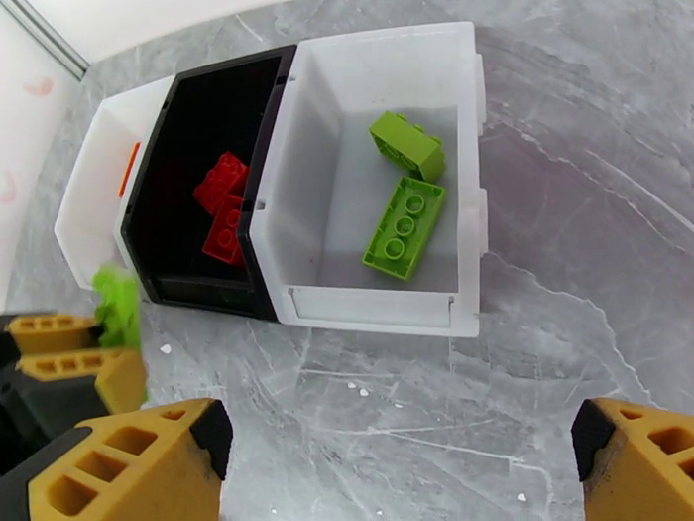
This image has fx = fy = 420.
Question: Suppose the black rectangular plastic tray located at (220, 107) gets nudged to the left in the picture; would it end up more centred?
Answer: No

Question: Poking the red lego located at (226, 178) so it moves away from the image's vertical centre line: left or right side?
Answer: Right

